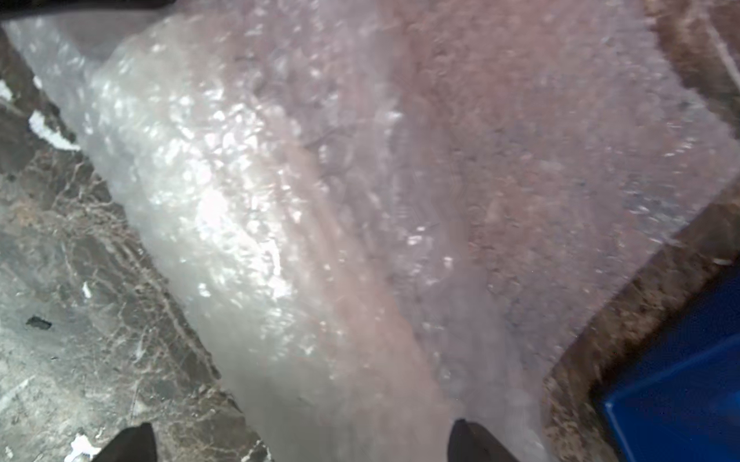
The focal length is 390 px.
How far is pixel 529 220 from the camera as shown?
0.226m

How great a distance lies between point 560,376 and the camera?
0.233 m

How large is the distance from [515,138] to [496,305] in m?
0.083

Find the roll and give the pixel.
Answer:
[257,205]

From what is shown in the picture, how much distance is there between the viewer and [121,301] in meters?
0.140

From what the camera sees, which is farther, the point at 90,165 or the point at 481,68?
the point at 481,68

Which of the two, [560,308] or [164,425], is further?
[560,308]

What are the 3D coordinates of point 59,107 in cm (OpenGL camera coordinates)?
(-12.1, 4.5, -13.1)

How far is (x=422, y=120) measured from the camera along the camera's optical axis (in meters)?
0.200

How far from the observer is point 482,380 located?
0.696 feet

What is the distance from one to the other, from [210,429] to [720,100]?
349 mm

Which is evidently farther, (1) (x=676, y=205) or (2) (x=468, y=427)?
(1) (x=676, y=205)

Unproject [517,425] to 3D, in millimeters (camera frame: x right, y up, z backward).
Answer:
(73, -93, -221)

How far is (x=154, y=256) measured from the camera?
14.6cm

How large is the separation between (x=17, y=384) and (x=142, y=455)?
0.296 ft

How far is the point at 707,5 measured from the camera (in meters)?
0.287

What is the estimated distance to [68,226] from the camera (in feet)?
0.434
